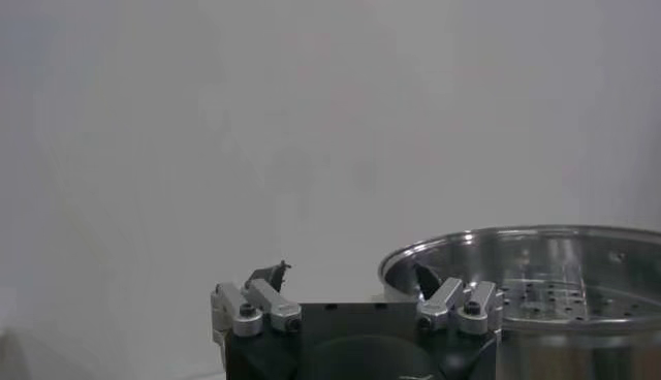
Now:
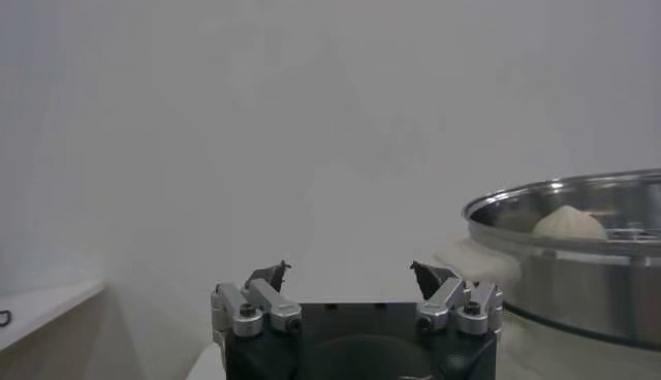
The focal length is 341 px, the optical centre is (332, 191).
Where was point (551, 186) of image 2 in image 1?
[465, 237]
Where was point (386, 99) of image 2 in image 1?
[323, 142]
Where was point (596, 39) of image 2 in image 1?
[515, 96]
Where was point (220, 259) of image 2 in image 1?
[145, 301]
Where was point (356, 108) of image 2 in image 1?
[293, 150]
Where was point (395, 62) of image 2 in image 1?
[331, 107]
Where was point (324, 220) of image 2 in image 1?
[258, 260]
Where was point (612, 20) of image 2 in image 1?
[528, 80]
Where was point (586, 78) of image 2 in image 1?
[508, 130]
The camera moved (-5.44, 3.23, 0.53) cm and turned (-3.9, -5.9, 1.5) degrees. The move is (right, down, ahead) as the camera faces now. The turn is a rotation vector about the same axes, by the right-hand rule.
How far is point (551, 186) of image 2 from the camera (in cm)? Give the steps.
In image 1: (465, 237)
Lens distortion: small
With the camera's turn undone = (465, 237) rotated by (3.9, 5.9, -1.5) degrees = (507, 211)
Parallax in x = 507 − 551 = -44 px
Pixels from centre = 507 − 332 = 175 px
Depth = (focal length × move right − pixels from centre × move ahead) / parallax = (341 × (-5.44) − 175 × 0.53) / (-44) = (-1855.04 − 92.75) / (-44) = -1947.79 / (-44) = 44.3 cm
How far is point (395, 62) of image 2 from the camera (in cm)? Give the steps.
In image 1: (331, 107)
Lens distortion: small
With the camera's turn undone = (331, 107) rotated by (3.9, 5.9, -1.5) degrees = (364, 81)
Parallax in x = 364 − 395 = -31 px
Pixels from centre = 364 − 332 = 32 px
Depth = (focal length × move right − pixels from centre × move ahead) / parallax = (341 × (-5.44) − 32 × 0.53) / (-31) = (-1855.04 − 16.96) / (-31) = -1872 / (-31) = 60.4 cm
